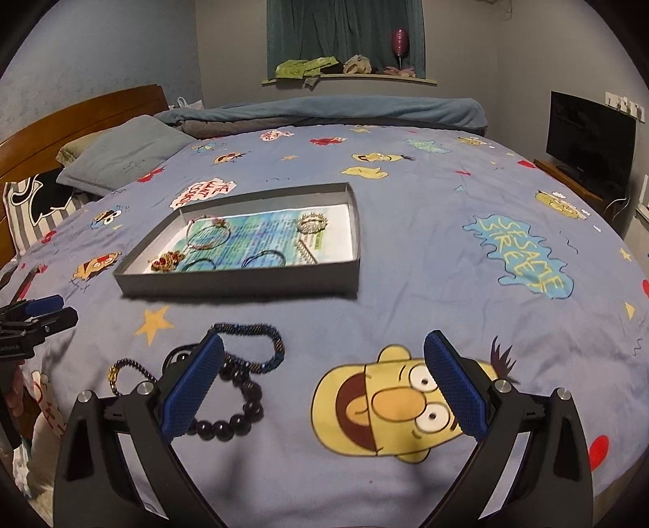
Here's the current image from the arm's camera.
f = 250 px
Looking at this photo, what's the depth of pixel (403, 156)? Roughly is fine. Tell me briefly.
It's roughly 59 cm from the lens.
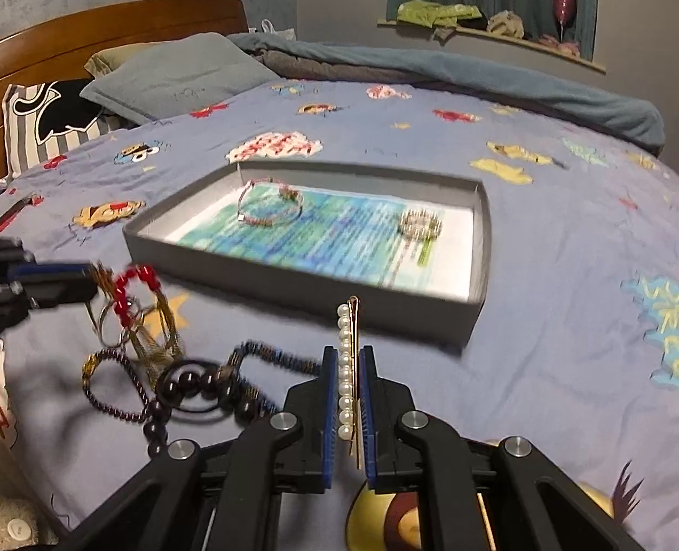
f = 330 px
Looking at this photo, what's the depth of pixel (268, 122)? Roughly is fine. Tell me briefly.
It's roughly 66 cm from the lens.
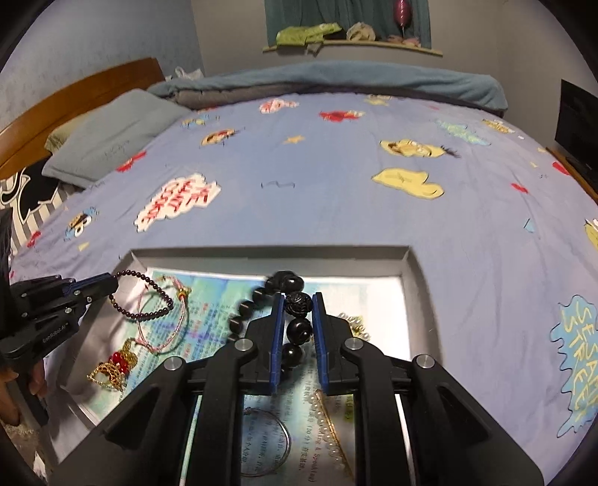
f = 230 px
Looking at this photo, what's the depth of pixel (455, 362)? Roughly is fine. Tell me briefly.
It's roughly 12 cm from the lens.
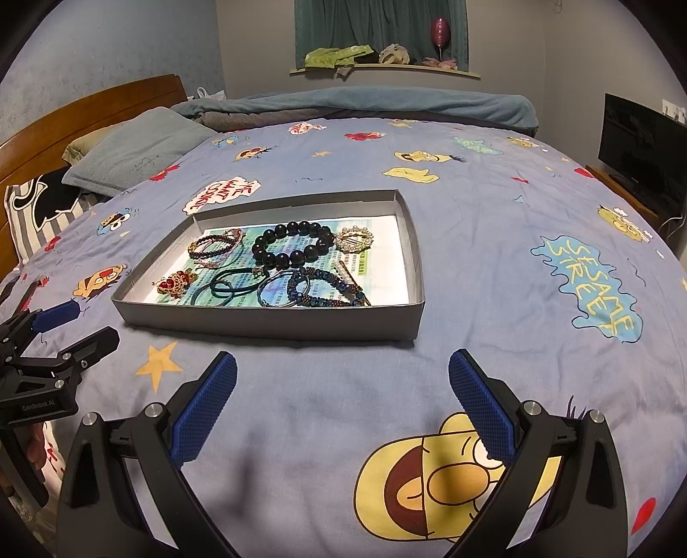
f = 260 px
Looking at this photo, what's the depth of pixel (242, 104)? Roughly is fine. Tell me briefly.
It's roughly 104 cm from the lens.
